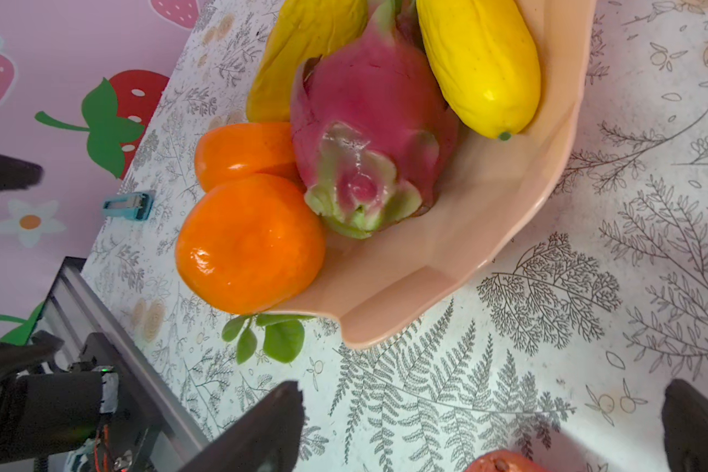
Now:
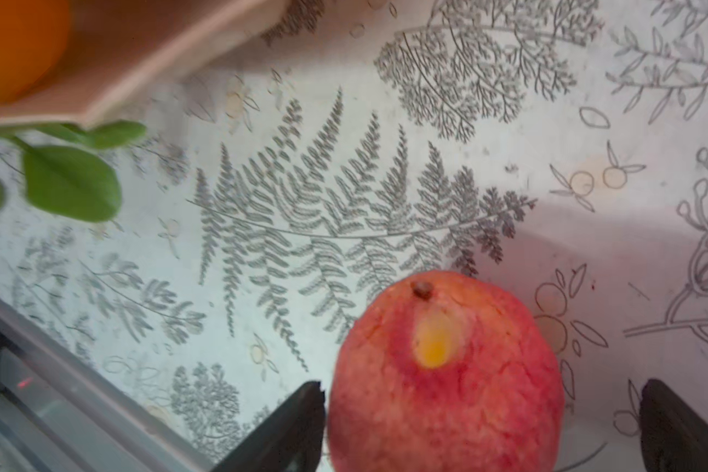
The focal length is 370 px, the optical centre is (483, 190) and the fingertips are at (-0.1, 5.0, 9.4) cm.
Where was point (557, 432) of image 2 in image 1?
out of view
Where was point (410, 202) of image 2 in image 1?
[491, 388]
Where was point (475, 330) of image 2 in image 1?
out of view
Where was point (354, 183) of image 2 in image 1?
[453, 366]
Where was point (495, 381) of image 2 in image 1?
out of view
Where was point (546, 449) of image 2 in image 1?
out of view
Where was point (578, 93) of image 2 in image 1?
[606, 341]
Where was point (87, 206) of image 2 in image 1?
[283, 351]
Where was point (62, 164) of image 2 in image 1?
[281, 325]
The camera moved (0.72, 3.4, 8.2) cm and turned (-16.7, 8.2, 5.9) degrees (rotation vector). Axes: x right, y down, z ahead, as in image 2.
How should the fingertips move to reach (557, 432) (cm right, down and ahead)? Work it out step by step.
In image 1: out of view, so can't triangulate
Depth by eye ≈ 8.4 cm
Right of the camera ≈ 1.7 cm
Down from the camera ≈ 5.2 cm
From the fingertips = (right, down, depth) - fingertips = (1.7, 5.2, 8.4) - (-0.1, 5.0, 9.4) = (1.8, 0.2, -1.0) cm
If I closed now, would that point be between the fingertips? yes
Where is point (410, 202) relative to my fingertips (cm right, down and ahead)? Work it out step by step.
In image 1: (491, 388)
Lens distortion: small, but non-square pixels can throw off triangulation
Depth by eye ≈ 12.7 cm
Right of the camera = (x - centre x) * depth / focal length = (410 - 483) * 12.7 / 370 = -2.5 cm
Down from the camera = (y - centre y) * depth / focal length = (202 - 190) * 12.7 / 370 = 0.4 cm
From the fingertips = (right, down, depth) - fingertips = (-2.5, 0.4, 12.7) - (-0.1, 5.0, 9.4) = (-2.4, -4.6, 3.3) cm
If I closed now, would that point be between the fingertips? no
